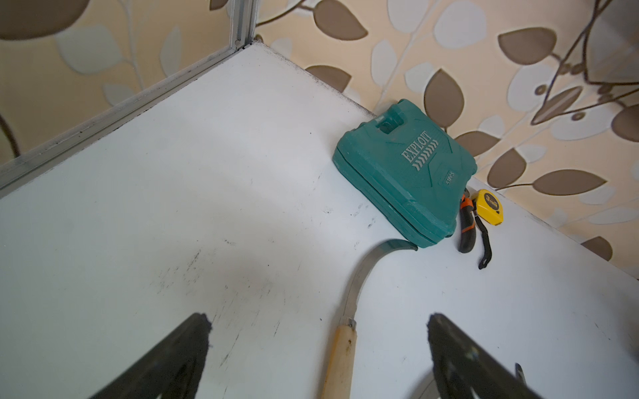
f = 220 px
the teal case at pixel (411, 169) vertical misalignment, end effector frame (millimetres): down: 23
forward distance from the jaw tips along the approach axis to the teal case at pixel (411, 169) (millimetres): 245
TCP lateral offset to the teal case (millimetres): right: 135
